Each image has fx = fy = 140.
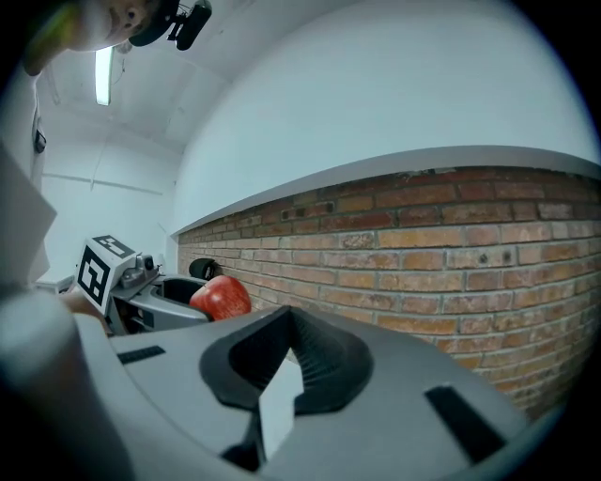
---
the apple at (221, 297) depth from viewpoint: 5.7 in.
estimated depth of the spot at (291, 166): 15.0 in.
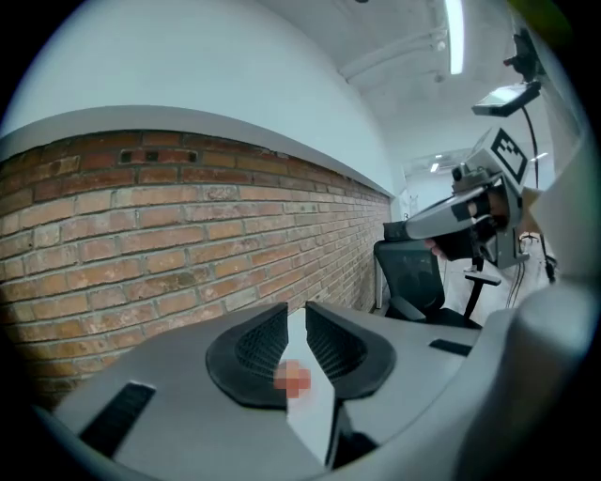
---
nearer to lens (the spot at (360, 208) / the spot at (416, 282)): The spot at (416, 282).
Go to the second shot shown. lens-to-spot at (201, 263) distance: 13.5 in.
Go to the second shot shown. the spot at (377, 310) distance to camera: 58.7 in.
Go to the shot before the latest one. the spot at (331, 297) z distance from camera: 17.0 in.
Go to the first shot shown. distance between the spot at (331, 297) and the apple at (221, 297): 14.5 in.
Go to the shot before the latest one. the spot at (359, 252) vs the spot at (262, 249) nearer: The spot at (359, 252).
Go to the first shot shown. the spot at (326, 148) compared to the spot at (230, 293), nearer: The spot at (230, 293).
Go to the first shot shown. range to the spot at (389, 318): 12.8 in.
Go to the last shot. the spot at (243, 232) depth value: 17.4 in.
